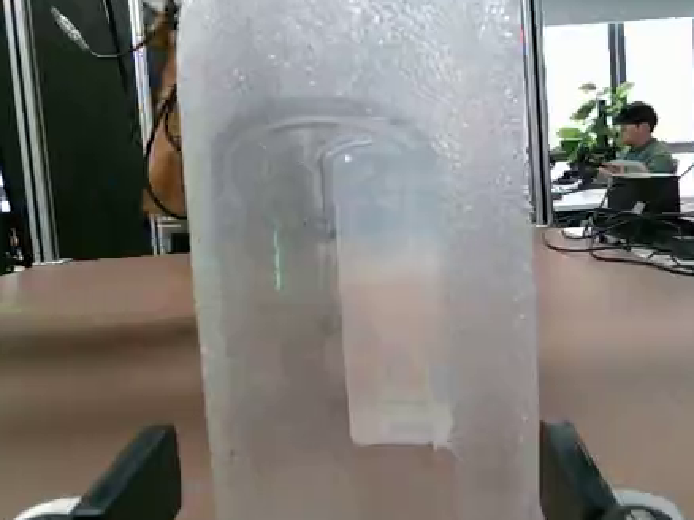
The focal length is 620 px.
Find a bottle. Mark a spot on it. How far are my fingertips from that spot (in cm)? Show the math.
Where the fingertips would meet: pixel (364, 431), depth ≈ 15.6 cm
Bottle: pixel (366, 232), depth ≈ 13.2 cm
Ahead = object depth − fingertip depth = 13.2 − 15.6 = -2.4 cm
Right of the fingertips ≈ 0.2 cm
Down from the fingertips ≈ -5.1 cm
Straight-line distance = √(ahead² + right² + down²) = √((-2.4)² + 0.2² + (-5.1)²) = 5.6 cm
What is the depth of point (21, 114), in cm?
129.6
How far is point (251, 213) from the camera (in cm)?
13.4
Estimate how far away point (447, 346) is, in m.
0.14
